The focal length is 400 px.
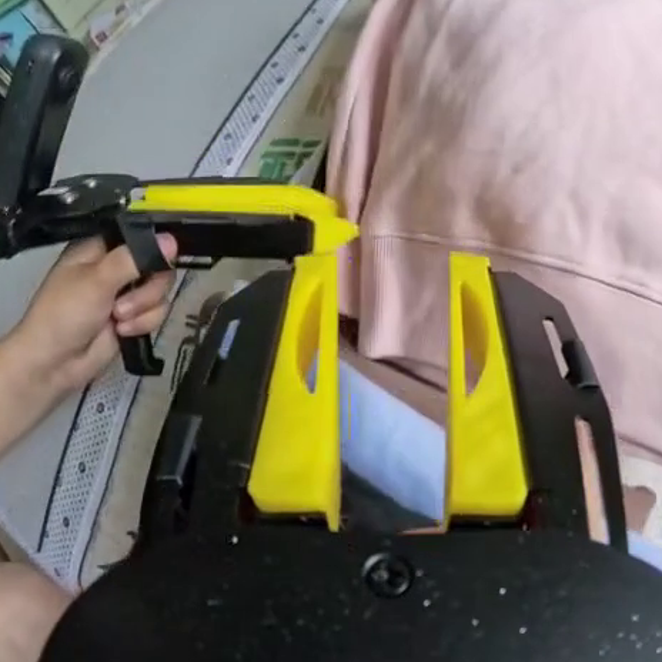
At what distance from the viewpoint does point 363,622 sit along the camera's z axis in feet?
0.150

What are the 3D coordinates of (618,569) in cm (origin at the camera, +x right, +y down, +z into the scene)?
(3.9, 3.7, 4.4)

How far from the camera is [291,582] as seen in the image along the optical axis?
0.166 ft

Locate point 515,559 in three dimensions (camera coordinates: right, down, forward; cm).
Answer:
(2.4, 3.3, 4.8)

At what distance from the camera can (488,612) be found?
0.044 meters

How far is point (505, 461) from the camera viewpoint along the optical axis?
0.065 meters

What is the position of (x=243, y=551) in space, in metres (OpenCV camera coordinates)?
(-0.013, 0.032, 0.055)

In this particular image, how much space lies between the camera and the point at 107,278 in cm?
18.0

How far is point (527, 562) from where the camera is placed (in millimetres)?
48

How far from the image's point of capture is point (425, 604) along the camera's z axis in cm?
4.6

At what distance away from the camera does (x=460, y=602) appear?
1.80 inches

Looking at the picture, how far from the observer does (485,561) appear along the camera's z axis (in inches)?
1.93
